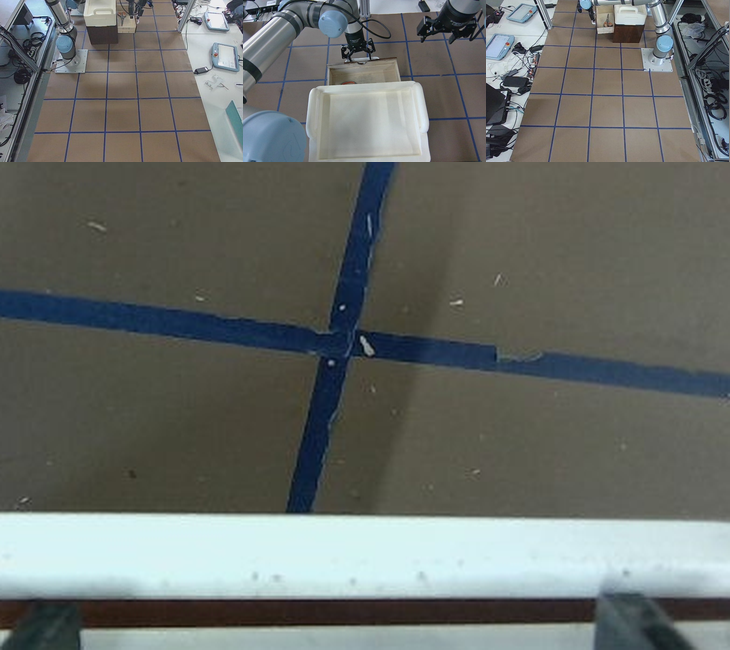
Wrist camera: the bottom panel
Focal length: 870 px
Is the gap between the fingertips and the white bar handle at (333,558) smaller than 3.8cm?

yes

